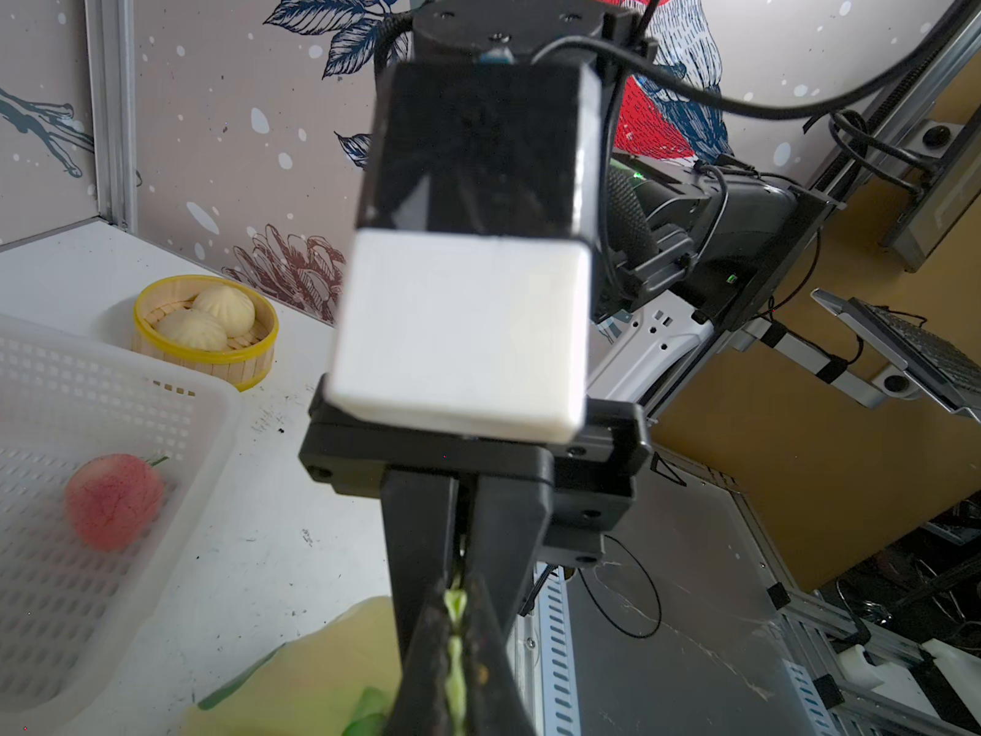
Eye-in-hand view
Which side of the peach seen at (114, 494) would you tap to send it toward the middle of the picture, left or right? left
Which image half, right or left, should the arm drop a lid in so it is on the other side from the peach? right
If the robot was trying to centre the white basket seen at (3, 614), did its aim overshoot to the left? no
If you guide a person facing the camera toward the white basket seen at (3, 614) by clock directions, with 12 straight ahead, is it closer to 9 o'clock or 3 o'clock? 3 o'clock
